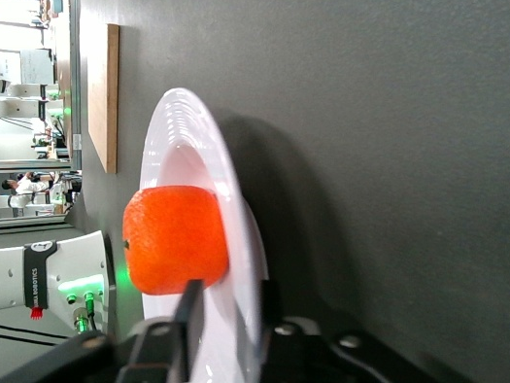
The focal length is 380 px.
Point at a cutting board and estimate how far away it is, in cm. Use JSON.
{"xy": [103, 56], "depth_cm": 62.1}
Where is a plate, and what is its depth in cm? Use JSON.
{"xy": [185, 151], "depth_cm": 23.1}
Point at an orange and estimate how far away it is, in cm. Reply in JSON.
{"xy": [172, 226], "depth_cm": 18.9}
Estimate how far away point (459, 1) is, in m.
0.104
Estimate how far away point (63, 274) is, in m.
0.693
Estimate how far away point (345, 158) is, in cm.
14.6
